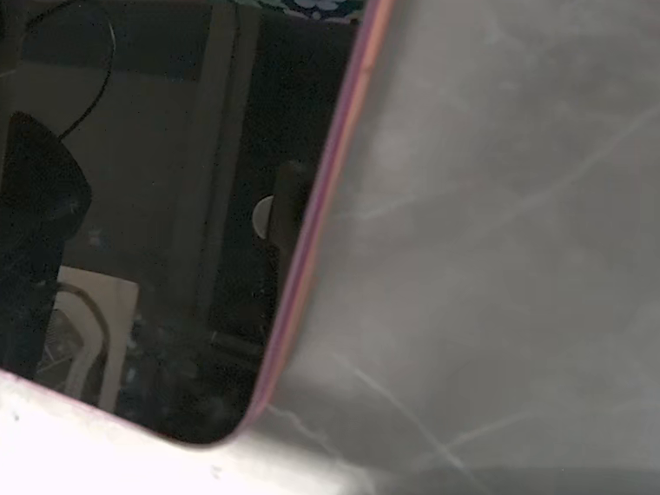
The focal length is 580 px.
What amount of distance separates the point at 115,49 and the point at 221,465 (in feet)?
0.282

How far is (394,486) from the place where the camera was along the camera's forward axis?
125 mm

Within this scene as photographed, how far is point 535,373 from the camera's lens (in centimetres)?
12.3

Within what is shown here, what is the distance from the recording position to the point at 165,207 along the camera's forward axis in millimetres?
118

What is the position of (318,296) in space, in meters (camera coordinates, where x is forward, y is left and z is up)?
(0.121, 0.003, -0.009)

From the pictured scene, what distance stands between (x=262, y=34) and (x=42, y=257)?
2.55 inches

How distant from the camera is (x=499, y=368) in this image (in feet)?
0.403

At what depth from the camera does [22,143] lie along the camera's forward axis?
116 millimetres

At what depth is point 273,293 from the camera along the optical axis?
12.0cm

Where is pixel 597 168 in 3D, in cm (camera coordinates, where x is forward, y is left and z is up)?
(11.9, -4.4, 1.3)

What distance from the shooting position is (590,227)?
12.0cm

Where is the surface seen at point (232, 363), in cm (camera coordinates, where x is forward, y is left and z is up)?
(12.2, 2.1, -2.3)

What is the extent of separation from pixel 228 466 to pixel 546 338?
0.217ft

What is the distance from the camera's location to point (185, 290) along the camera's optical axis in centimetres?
12.0

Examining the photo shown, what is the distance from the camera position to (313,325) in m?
0.121

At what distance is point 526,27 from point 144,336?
0.091m

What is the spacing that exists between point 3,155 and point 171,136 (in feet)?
0.128

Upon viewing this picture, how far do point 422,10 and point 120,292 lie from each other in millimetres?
78
